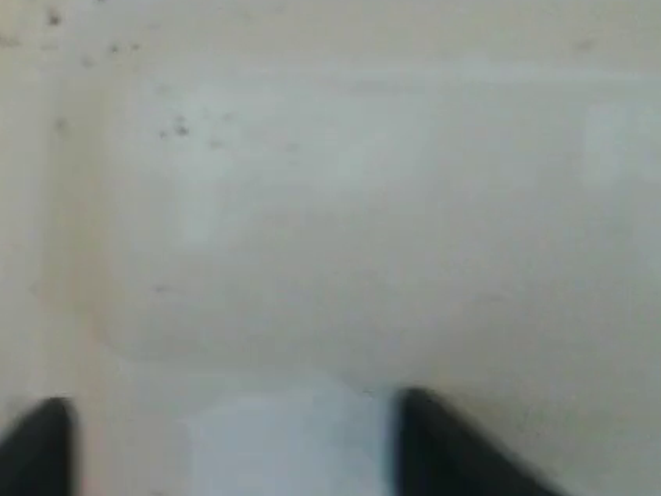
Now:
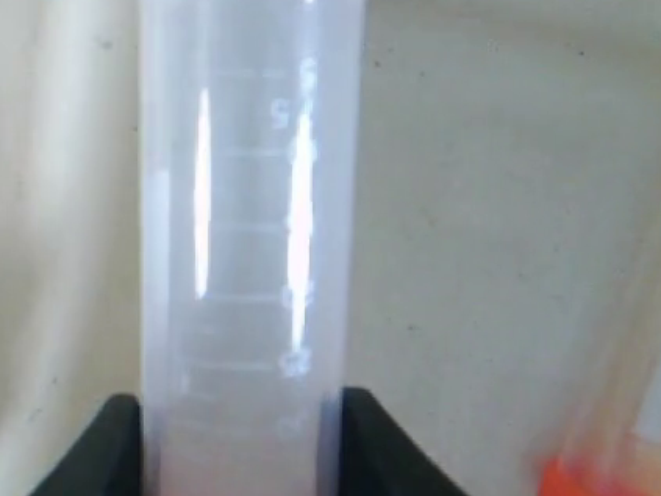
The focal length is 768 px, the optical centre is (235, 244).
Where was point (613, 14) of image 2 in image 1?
out of view
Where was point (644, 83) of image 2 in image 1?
out of view
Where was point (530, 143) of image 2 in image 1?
[513, 239]
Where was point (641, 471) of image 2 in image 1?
out of view
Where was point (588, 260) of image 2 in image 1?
out of view
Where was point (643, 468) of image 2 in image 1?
out of view
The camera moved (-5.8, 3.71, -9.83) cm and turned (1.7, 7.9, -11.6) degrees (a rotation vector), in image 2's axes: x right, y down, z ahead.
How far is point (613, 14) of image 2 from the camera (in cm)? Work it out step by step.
Match in image 1: out of view, so can't triangulate
Depth by eye ≈ 20.5 cm
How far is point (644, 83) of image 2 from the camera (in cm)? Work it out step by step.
Match in image 1: out of view, so can't triangulate
Depth by eye ≈ 20.6 cm
